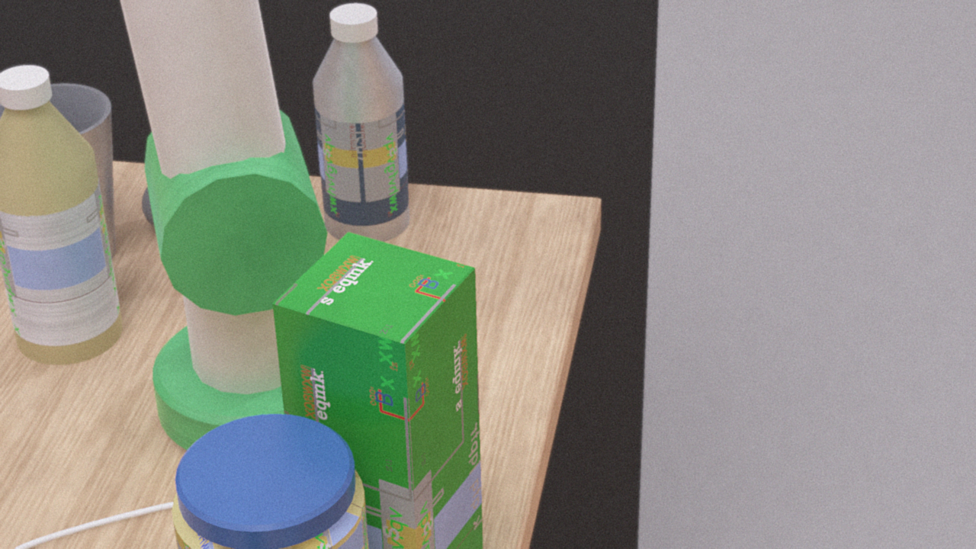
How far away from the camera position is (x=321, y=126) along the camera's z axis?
1.195 meters

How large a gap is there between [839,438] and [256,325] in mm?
1529

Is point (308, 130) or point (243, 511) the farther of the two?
point (308, 130)

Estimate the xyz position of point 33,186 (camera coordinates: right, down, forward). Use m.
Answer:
(-0.265, -0.051, 1.054)

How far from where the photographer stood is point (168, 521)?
100.6 centimetres

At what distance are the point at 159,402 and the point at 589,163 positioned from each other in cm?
65.6

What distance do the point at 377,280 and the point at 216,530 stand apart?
5.44 inches

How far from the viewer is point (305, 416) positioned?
2.802ft

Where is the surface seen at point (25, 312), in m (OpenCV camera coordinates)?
(-0.283, 0.023, 1.109)

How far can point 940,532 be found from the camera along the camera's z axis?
2.258 meters

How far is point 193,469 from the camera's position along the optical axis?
2.650ft

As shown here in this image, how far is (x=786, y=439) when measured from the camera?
2412 mm

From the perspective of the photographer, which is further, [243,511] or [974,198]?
[974,198]

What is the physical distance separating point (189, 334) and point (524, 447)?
0.674 ft

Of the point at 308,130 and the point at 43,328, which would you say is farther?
the point at 308,130

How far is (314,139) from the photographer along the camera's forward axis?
65.26 inches

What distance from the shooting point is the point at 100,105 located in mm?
1189
